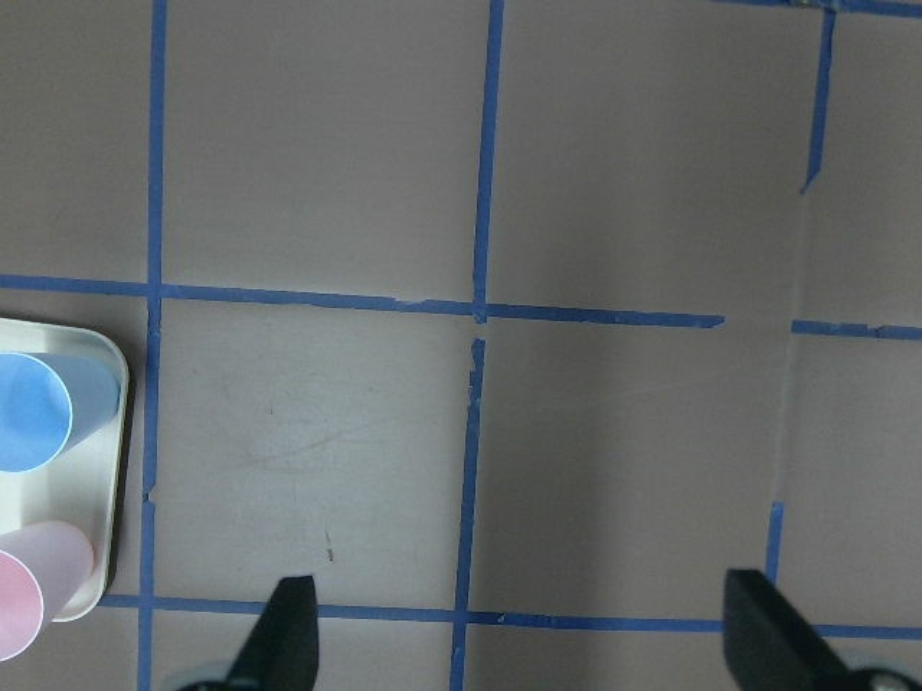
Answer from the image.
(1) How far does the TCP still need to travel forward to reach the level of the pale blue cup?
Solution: approximately 10.2 in
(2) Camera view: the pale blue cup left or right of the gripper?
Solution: left
